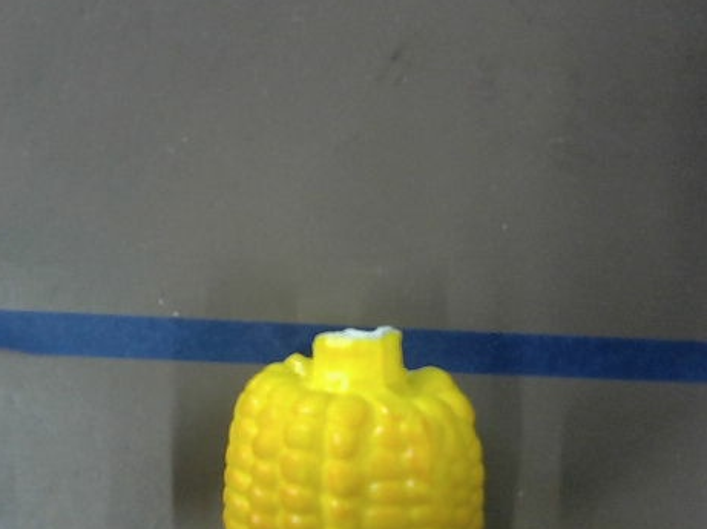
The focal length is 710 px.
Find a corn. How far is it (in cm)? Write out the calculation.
Position in the image: (355, 471)
Endpoints: (224, 497), (482, 502)
Span in pixels = √((482 - 224)² + (502 - 497)²) = 258 px
True span ≈ 4.8 cm
Distance from the camera = focal length · true span / span in pixels = 710 · 4.8 / 258 = 13.2 cm
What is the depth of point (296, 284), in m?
0.16
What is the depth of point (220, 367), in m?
0.16
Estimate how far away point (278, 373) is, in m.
0.14
